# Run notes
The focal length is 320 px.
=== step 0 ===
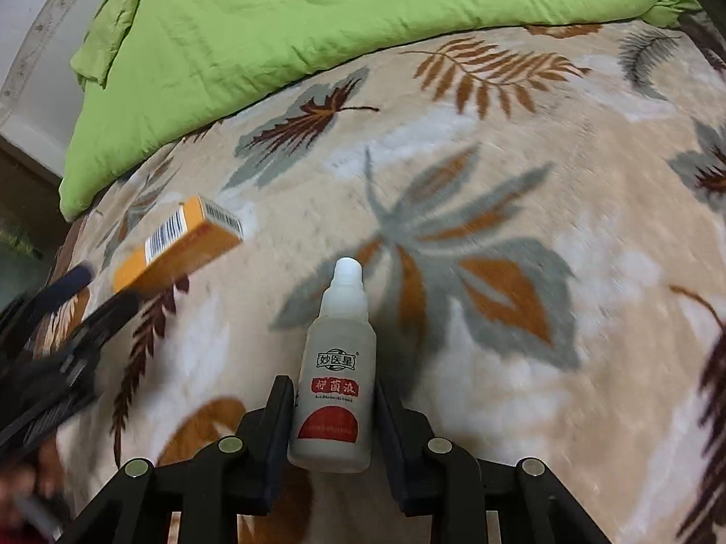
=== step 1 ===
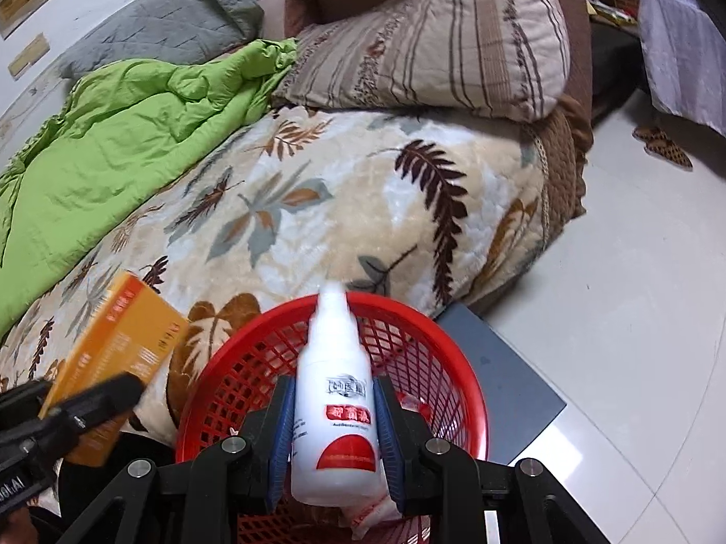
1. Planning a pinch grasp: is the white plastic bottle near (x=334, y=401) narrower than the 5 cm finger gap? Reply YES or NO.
YES
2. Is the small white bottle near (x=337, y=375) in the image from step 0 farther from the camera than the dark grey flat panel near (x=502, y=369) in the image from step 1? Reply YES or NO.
NO
